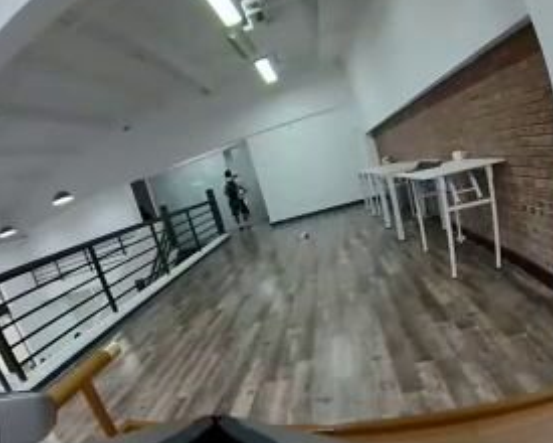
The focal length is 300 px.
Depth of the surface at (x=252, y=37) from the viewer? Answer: 157.3 inches.
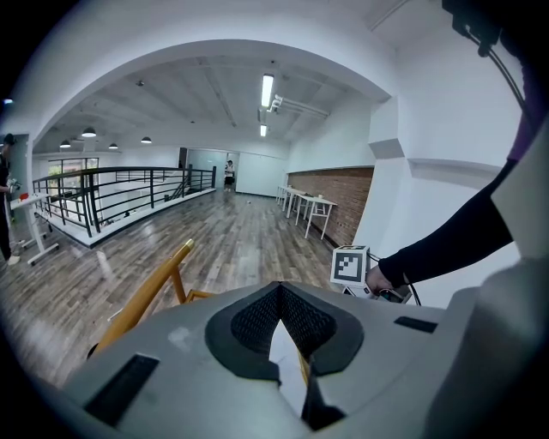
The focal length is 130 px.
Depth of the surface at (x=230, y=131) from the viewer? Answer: 182.3 inches.
